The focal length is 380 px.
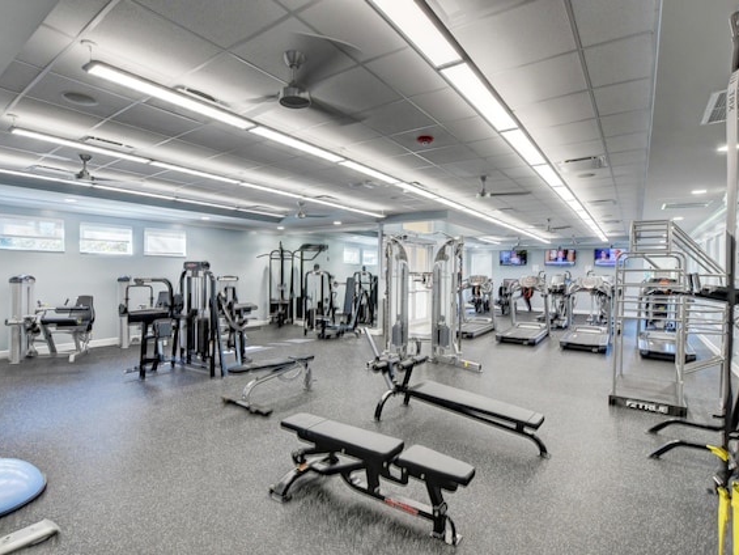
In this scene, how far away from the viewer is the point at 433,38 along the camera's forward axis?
2.45 metres

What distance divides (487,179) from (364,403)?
13.1ft

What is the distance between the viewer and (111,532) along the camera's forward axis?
2233 mm

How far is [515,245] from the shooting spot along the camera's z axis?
51.2 ft

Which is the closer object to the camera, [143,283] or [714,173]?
[714,173]

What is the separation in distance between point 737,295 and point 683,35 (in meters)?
1.68

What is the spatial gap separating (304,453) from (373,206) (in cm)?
640

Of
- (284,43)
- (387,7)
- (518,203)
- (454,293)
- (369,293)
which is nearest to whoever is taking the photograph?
(387,7)

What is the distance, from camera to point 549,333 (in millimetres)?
9445

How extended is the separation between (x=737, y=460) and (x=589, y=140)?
3887 millimetres

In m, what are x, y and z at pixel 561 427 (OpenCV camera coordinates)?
(1.86, 1.45, 3.70)

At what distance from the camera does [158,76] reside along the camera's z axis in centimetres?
317

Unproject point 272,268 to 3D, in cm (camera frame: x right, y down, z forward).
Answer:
(-293, -26, 1163)

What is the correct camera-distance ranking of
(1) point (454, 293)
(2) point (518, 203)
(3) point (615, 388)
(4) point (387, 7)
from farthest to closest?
(2) point (518, 203), (1) point (454, 293), (3) point (615, 388), (4) point (387, 7)

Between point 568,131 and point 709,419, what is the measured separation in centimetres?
331

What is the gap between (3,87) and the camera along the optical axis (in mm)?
3269

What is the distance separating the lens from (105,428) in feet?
12.1

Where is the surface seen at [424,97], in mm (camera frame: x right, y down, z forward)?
(493, -1609, 3429)

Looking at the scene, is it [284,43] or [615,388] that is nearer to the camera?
[284,43]

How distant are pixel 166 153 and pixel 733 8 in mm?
5477

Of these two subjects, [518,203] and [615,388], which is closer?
[615,388]

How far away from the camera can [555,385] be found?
5.15m

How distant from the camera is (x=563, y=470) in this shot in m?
2.88
